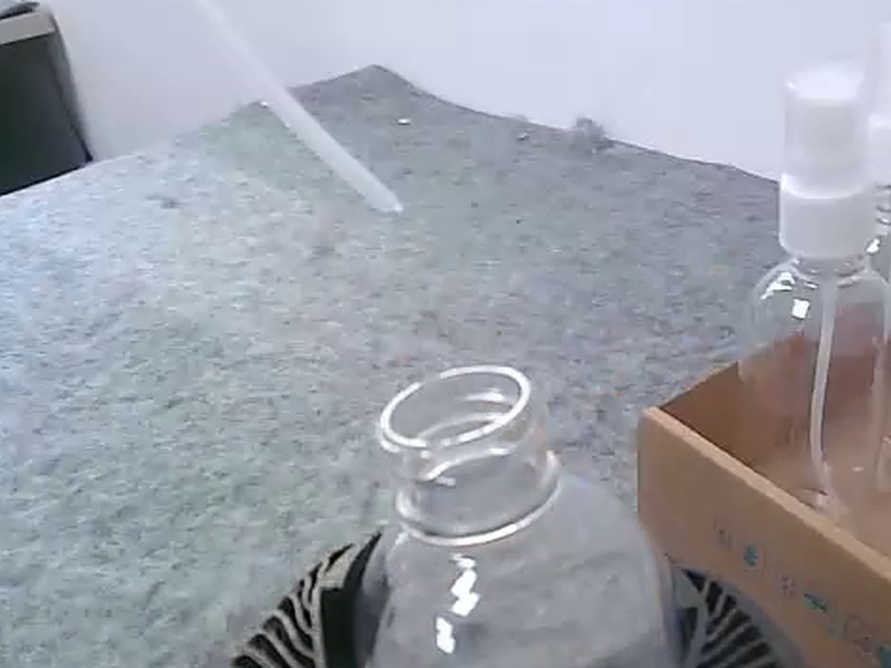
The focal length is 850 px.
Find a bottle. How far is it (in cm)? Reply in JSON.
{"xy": [517, 638], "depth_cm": 10.7}
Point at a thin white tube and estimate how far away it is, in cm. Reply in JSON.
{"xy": [314, 142], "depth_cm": 61.7}
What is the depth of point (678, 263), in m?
0.45
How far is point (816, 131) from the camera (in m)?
0.21
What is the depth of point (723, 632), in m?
0.10
